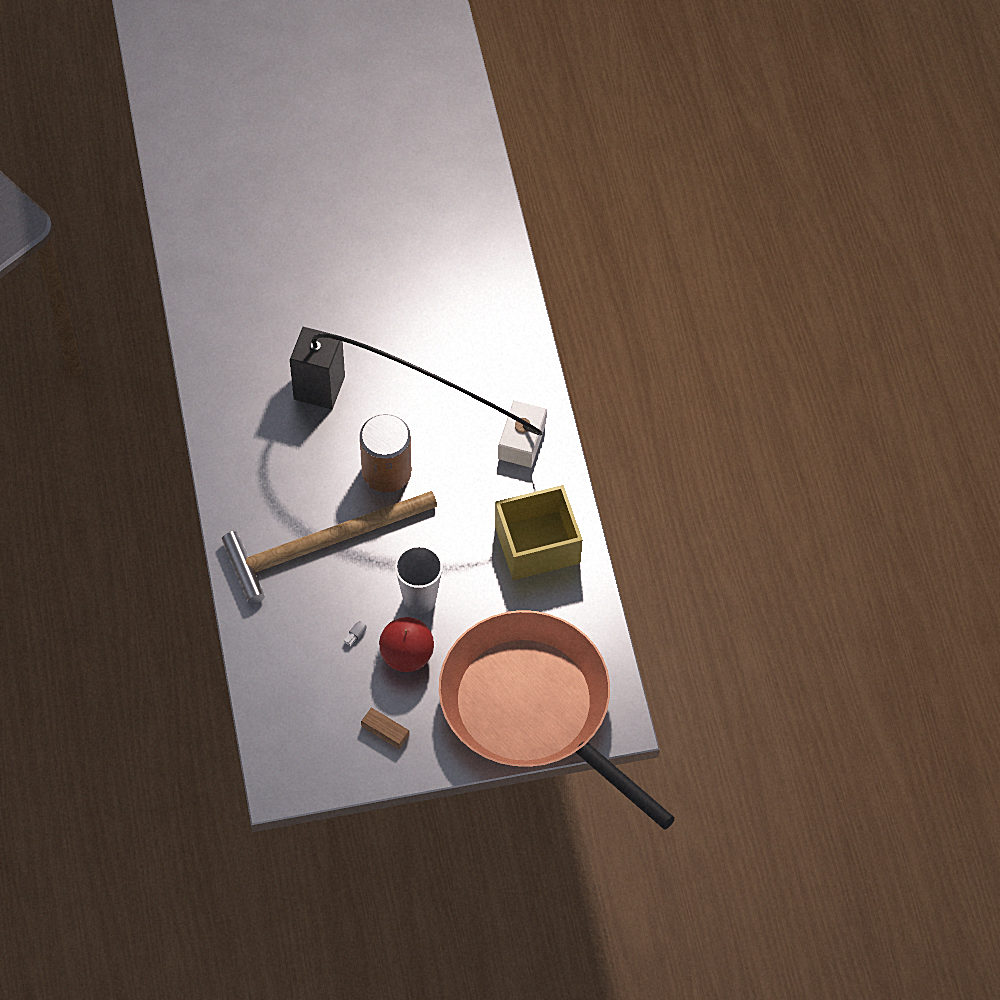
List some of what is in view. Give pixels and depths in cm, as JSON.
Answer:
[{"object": "can", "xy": [385, 453], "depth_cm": 364.4}, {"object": "bin", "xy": [538, 532], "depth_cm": 370.7}]

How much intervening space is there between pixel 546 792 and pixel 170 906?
0.661 meters

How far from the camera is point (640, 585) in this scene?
4.528 metres

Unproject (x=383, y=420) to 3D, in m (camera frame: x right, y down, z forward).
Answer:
(-0.169, -0.115, 3.671)

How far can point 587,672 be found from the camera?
11.773 ft

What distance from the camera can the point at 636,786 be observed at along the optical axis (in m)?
3.453

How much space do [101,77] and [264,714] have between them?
6.374 ft

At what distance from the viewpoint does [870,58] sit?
511.6 centimetres

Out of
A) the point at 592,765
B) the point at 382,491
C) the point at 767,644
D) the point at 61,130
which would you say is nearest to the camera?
the point at 592,765

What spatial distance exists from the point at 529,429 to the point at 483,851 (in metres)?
0.893

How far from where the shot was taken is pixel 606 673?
3552mm

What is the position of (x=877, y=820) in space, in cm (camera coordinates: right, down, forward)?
(64.2, 54.5, 431.7)

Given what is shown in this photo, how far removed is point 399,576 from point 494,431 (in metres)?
0.344

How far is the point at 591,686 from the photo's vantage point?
3579 mm

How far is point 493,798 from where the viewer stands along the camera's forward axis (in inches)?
170.29

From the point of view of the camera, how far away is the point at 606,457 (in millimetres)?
4655

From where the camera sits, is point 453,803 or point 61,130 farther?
point 61,130

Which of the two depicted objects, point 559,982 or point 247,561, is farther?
point 559,982
